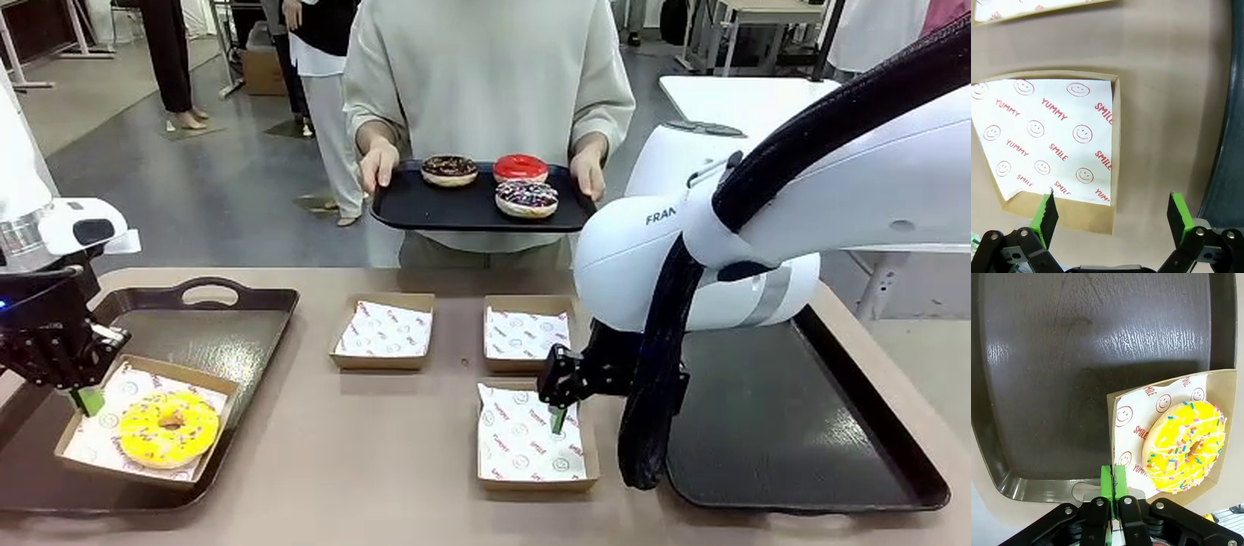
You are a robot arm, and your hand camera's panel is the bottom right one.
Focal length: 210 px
Estimate the distance from the camera to the point at (1199, 336). In cm, please.
Around 19.8cm.
The filled box at (1130, 409) — depth? In cm, please.
Around 15.1cm.
how far apart the point at (1199, 336) and the filled box at (1130, 409)
In cm, please.
Around 12.3cm.
Order the point at (1042, 496) and the point at (1083, 312) by distance to the camera: which is closest?
The point at (1083, 312).
